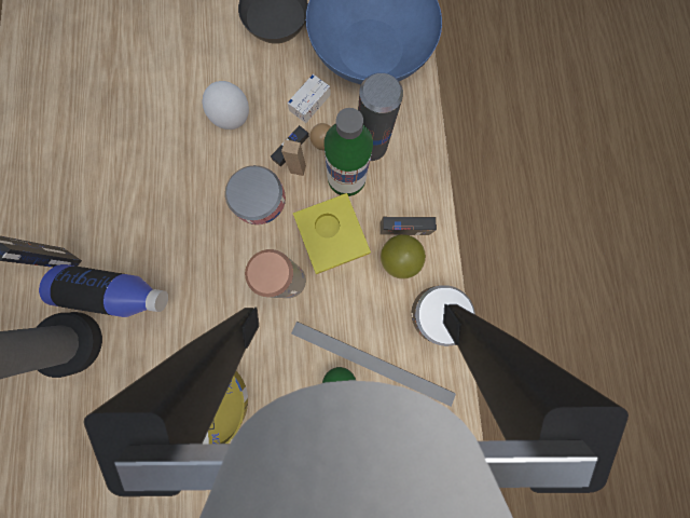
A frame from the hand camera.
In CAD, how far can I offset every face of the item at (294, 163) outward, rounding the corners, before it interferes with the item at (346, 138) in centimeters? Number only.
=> 3.7
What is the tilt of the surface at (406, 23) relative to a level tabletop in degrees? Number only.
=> 35
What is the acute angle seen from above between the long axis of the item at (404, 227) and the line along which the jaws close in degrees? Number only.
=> 1
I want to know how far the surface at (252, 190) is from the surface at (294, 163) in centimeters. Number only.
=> 7.3
